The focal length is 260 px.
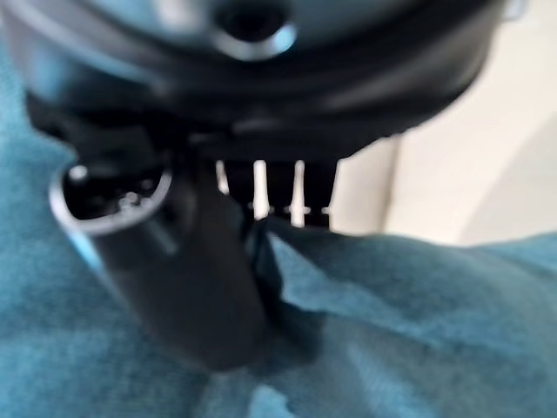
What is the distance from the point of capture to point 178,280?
7.3 cm

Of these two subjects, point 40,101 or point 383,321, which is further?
point 383,321

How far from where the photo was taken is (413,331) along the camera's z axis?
96 millimetres

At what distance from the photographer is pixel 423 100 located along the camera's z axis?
5.9cm

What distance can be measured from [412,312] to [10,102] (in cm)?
16.1

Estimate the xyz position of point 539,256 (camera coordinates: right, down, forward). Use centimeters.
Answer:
(12.9, 1.9, 12.8)

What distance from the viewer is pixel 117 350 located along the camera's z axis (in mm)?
86

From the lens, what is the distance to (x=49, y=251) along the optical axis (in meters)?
0.085

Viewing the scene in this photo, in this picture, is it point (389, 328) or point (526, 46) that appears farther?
point (526, 46)

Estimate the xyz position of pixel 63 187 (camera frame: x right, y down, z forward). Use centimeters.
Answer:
(-5.2, -0.7, 6.4)

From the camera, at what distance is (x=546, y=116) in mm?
281

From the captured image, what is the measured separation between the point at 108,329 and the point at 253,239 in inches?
2.24

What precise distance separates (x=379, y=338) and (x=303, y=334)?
0.028 metres

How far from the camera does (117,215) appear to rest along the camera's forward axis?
0.208ft

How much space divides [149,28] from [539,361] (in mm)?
151

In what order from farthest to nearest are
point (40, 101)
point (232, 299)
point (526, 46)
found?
1. point (526, 46)
2. point (232, 299)
3. point (40, 101)

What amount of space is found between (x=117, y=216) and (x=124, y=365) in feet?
0.178

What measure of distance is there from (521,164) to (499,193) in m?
0.039

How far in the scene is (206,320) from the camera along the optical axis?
0.081m

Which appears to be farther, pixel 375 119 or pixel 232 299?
pixel 232 299

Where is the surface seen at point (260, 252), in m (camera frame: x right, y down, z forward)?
(-0.007, 0.013, 0.103)

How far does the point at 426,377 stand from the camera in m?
0.090

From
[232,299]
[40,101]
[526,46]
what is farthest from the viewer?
[526,46]
